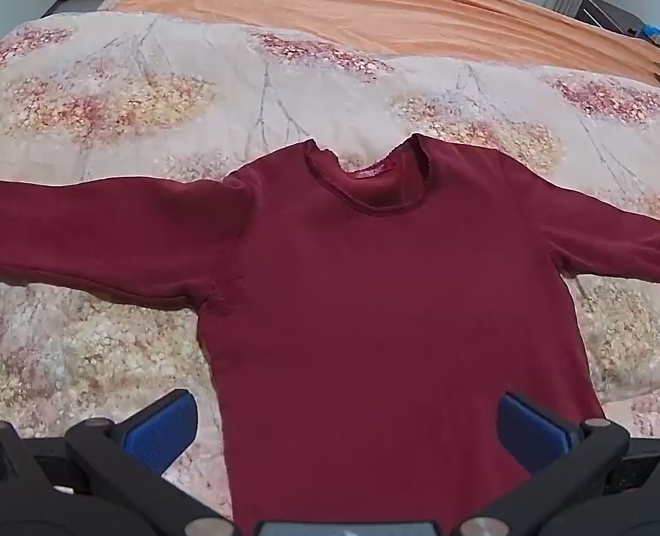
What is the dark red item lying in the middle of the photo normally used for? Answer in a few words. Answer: Wearing on the upper body
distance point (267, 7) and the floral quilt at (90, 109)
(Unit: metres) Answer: roughly 0.676 meters
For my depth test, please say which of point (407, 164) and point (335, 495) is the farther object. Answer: Point (407, 164), by depth.
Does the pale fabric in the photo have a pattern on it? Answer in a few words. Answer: Yes, it is patterned.
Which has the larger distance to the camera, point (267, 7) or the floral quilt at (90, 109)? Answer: That's point (267, 7).
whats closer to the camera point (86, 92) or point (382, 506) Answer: It's point (382, 506).
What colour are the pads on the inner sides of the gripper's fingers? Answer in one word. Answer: Blue
